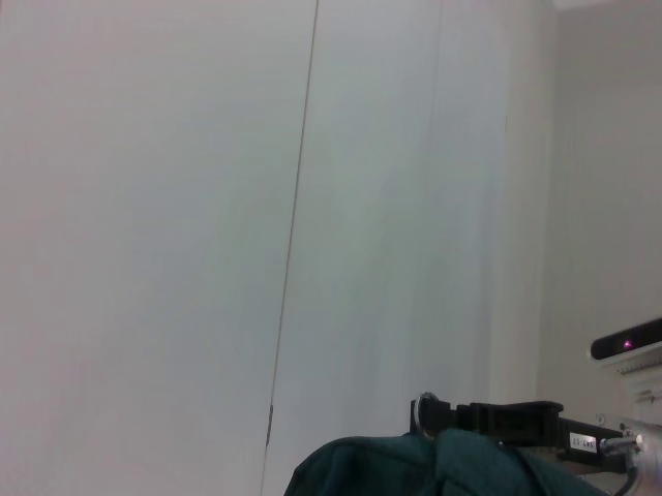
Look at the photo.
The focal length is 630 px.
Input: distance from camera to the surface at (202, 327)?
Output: In camera coordinates, the surface at (202, 327) has a depth of 60.8 cm.
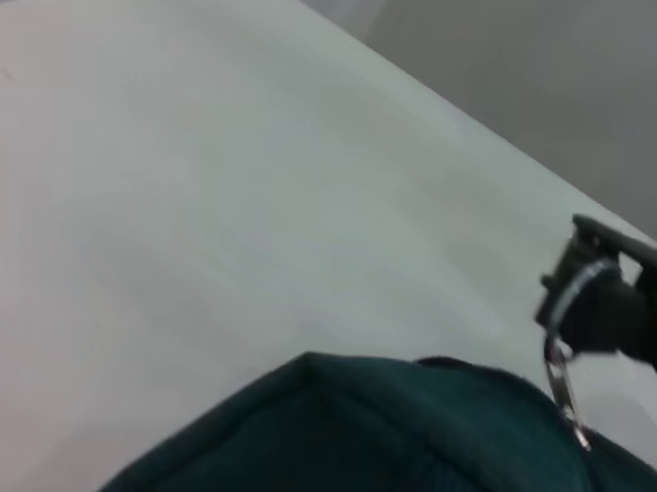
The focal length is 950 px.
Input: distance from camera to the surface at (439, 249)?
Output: In camera coordinates, the surface at (439, 249) has a depth of 59.8 cm.
